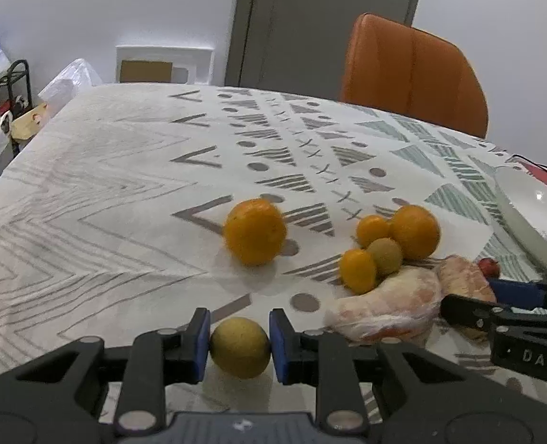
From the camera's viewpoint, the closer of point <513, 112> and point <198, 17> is point <513, 112>.
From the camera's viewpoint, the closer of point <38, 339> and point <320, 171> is point <38, 339>.
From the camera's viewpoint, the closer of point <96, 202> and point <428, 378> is point <428, 378>.
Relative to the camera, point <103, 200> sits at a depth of 0.233 meters.
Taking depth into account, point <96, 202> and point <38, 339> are 0.114 meters apart.
